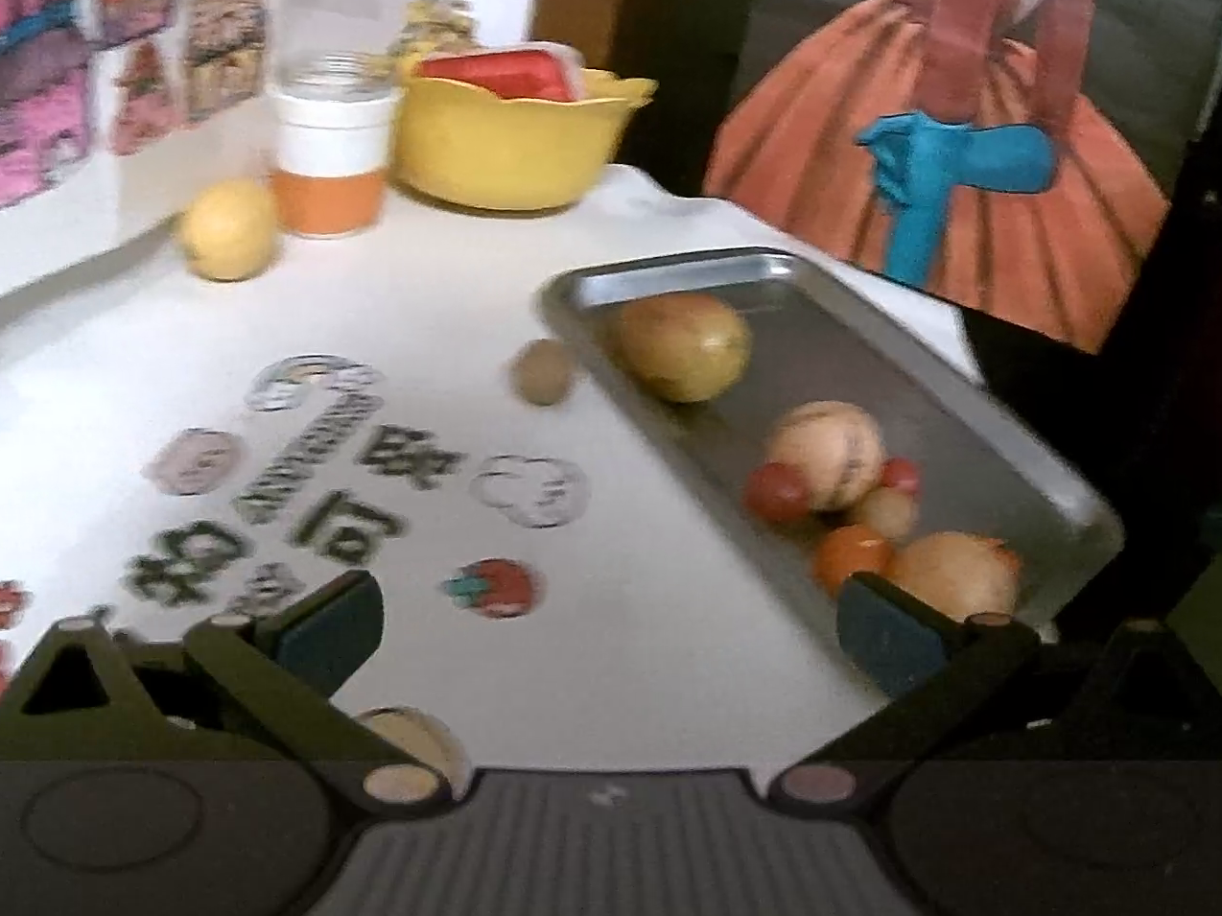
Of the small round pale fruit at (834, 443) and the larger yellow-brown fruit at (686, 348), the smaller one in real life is the small round pale fruit.
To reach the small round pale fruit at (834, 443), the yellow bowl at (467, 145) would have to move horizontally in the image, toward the right.
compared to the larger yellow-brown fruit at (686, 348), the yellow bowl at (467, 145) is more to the left in this shot.
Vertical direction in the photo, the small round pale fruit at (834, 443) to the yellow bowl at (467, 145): up.
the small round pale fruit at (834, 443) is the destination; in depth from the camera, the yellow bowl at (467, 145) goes closer
